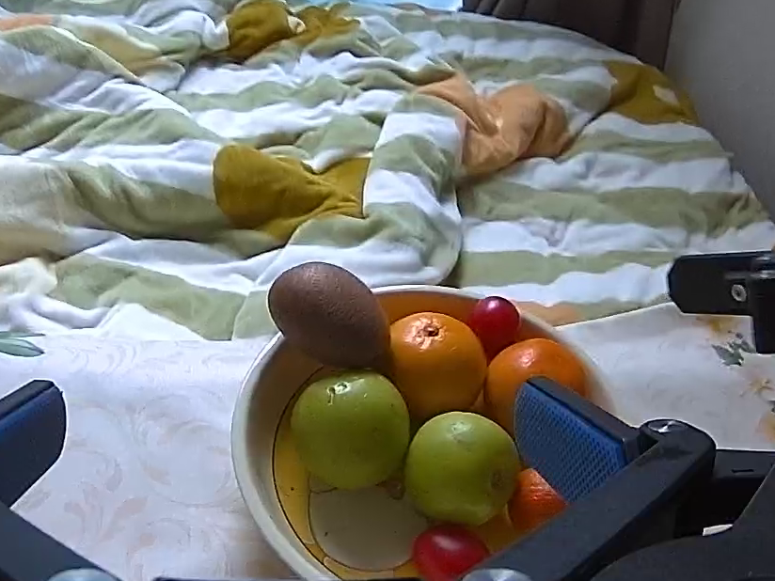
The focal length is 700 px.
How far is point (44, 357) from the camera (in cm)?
37.7
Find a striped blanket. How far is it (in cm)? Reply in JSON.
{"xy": [114, 157], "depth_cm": 78.3}
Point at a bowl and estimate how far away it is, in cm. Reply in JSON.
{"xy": [328, 534], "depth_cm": 29.8}
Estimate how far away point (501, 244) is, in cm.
77.8
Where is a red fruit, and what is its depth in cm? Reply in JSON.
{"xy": [496, 318], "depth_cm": 35.9}
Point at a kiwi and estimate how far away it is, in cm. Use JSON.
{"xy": [324, 309], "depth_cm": 32.3}
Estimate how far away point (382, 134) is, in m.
0.835
